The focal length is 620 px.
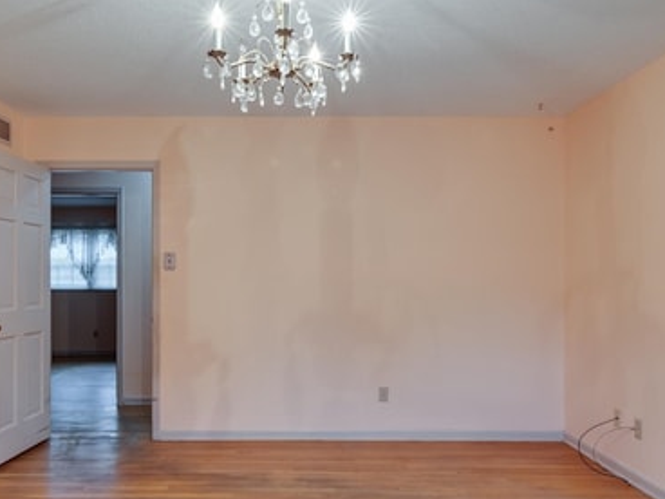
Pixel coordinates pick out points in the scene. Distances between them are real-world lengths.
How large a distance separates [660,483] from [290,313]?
269 centimetres

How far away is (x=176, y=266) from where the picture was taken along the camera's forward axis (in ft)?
15.6

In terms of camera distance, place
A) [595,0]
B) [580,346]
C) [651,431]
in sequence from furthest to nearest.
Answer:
[580,346] → [651,431] → [595,0]

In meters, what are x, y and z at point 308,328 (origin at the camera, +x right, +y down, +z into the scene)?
(-0.18, 0.61, 4.70)

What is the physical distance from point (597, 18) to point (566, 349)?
254 centimetres

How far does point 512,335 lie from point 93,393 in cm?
481

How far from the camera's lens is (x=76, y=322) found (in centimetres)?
1095

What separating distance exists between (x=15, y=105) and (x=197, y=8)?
2.31m

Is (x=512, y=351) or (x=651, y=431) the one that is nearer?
(x=651, y=431)

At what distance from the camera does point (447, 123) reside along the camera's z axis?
4.76 m

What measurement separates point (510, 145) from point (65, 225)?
8723 mm

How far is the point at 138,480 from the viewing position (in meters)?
3.72

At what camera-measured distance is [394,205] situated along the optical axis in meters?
4.74

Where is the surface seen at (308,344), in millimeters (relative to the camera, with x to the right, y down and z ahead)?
(-183, 730, 4691)

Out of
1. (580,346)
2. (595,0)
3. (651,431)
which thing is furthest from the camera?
(580,346)

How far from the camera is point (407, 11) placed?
9.56ft

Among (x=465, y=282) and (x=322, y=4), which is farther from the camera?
(x=465, y=282)

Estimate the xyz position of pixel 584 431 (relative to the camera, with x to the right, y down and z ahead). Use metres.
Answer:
(1.78, 1.28, 4.22)

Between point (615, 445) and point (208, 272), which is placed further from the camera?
point (208, 272)

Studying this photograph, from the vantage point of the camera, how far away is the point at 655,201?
3449 millimetres

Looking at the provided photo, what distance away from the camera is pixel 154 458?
165 inches

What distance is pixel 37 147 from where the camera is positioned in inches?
190

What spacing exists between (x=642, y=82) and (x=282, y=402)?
127 inches
